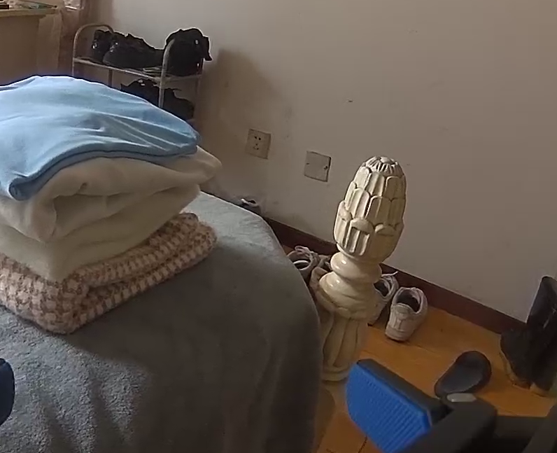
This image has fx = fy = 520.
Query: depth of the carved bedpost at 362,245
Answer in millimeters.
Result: about 623 mm
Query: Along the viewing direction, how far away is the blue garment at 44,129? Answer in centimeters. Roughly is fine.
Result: about 37 cm
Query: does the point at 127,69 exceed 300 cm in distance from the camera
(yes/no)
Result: no
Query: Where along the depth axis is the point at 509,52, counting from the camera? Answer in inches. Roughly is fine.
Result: about 56 in
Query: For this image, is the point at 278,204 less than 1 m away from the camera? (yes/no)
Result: no
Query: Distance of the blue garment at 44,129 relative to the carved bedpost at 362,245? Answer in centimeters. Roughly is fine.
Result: about 39 cm
